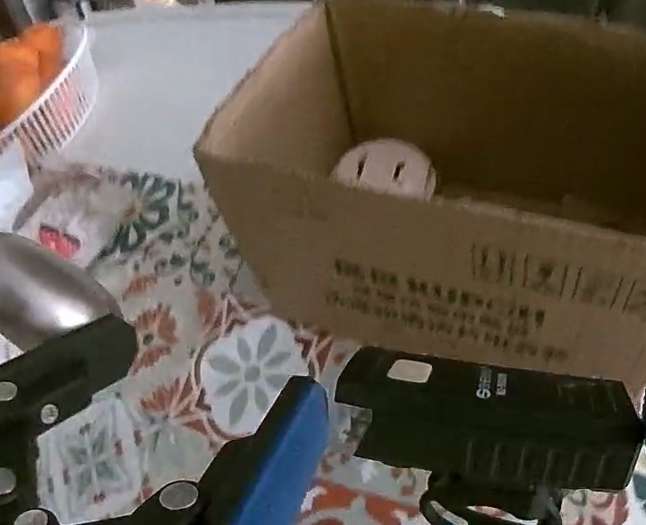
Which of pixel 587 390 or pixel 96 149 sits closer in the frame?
pixel 587 390

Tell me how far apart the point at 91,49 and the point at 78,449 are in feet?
1.894

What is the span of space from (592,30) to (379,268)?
0.172m

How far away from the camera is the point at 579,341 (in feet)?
0.780

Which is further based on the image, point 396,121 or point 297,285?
point 396,121

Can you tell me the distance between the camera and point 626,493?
0.252m

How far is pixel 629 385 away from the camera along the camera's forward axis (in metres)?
0.256

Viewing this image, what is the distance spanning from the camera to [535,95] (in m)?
0.305

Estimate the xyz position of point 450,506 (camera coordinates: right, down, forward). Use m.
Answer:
(0.029, 0.061, 0.128)

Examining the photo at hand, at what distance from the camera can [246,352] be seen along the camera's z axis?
14.54 inches

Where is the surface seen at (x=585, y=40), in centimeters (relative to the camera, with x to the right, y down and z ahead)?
(13.6, -12.2, 26.0)

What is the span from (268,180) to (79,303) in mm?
115

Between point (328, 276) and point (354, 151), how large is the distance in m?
0.124

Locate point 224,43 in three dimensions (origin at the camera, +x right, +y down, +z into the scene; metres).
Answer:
(-0.128, -0.252, 0.621)

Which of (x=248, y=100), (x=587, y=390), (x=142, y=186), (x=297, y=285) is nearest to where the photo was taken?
(x=587, y=390)

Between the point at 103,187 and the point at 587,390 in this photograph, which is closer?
the point at 587,390

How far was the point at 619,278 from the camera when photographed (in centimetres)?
18.8

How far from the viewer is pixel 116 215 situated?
0.445 m

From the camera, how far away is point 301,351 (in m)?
0.360

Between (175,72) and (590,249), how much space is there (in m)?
0.548

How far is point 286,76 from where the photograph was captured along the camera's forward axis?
31.1 centimetres

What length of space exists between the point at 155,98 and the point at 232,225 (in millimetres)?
363

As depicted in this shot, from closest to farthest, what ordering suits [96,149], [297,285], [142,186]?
[297,285]
[142,186]
[96,149]
